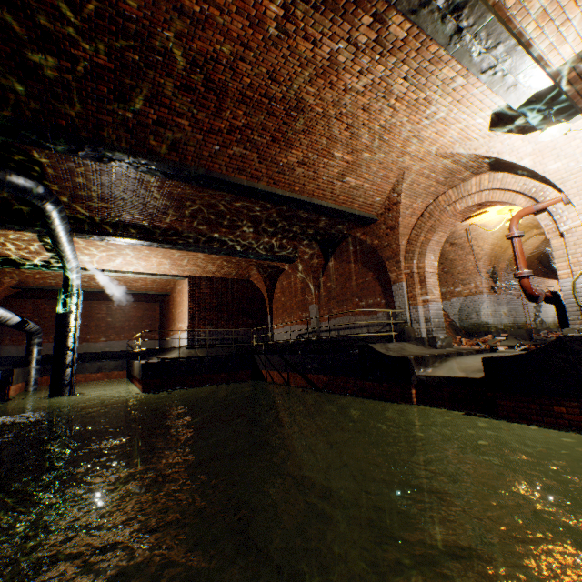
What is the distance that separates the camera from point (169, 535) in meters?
9.02

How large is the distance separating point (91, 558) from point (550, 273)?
2352 centimetres

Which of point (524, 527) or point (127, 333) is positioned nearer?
point (524, 527)

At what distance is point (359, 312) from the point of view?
38.5ft

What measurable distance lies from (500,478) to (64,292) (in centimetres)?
1634

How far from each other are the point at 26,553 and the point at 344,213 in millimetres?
13490

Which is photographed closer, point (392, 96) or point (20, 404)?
point (392, 96)

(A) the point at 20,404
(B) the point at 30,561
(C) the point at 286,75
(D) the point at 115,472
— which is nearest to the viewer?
(C) the point at 286,75

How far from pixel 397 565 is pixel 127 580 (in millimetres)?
6803

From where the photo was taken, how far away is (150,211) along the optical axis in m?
9.19

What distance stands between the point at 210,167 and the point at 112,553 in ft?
35.9

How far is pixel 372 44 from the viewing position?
4.22 m

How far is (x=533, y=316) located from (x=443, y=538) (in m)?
13.1

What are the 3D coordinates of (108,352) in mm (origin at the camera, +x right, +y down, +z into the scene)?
(-13530, 4555, 21594)

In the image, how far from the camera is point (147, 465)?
11445 millimetres

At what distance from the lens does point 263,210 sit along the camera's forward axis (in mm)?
9430

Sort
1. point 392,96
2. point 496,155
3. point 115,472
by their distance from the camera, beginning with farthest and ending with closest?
point 115,472, point 496,155, point 392,96

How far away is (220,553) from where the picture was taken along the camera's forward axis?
8.25 meters

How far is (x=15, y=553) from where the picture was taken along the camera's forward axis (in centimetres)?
823

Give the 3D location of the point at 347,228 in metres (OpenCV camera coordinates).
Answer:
(2.09, -2.29, 10.68)

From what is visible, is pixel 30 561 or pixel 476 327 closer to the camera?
pixel 30 561

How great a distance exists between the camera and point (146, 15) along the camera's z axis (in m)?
3.88

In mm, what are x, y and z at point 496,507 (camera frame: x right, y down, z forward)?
(3957, 4166, 5590)
